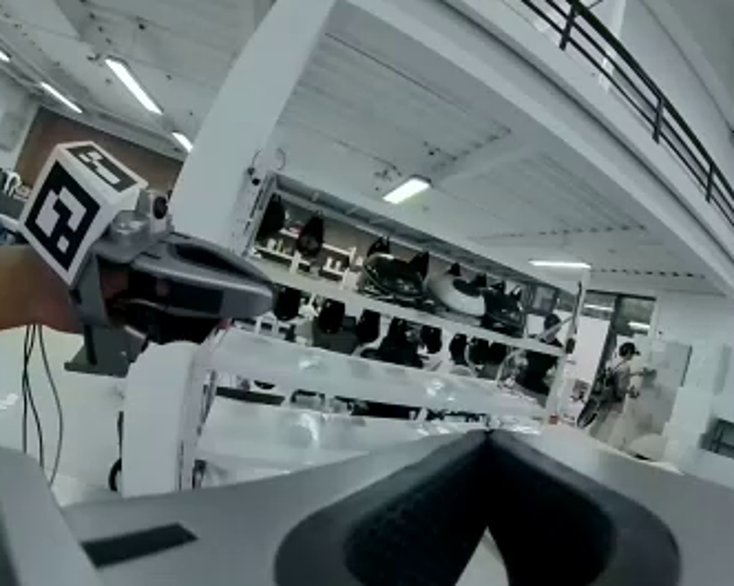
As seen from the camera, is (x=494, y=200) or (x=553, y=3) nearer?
(x=553, y=3)

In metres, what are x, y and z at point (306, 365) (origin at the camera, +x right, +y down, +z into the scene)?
(-0.308, 0.359, 1.741)

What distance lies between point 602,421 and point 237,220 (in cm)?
440.2

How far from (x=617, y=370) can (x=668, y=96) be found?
3.39 metres

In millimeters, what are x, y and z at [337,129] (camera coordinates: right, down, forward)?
(-366, -1585, 3201)

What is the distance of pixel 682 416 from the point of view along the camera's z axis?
2.70 m

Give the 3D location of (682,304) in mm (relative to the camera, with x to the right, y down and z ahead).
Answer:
(4356, 249, 3297)

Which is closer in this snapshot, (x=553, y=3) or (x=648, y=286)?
(x=553, y=3)

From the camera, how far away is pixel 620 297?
4.53 metres

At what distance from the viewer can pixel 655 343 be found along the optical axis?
329.8 centimetres

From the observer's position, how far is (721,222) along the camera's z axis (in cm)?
193.6

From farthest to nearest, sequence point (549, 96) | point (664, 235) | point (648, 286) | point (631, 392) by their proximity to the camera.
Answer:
point (648, 286), point (631, 392), point (664, 235), point (549, 96)

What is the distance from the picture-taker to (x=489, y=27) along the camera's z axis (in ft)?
4.30

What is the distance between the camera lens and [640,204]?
1.78 metres

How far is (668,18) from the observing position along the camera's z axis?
1854 millimetres

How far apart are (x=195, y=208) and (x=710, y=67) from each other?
5106mm

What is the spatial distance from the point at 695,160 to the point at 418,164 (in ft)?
9.85

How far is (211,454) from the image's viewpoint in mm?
1437

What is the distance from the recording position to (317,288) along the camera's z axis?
1.50 m

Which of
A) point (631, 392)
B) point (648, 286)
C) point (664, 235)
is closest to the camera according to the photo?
point (664, 235)

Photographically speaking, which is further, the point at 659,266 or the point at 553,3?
the point at 659,266

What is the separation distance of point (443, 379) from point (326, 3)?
216.6cm

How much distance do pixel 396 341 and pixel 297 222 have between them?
451.7cm
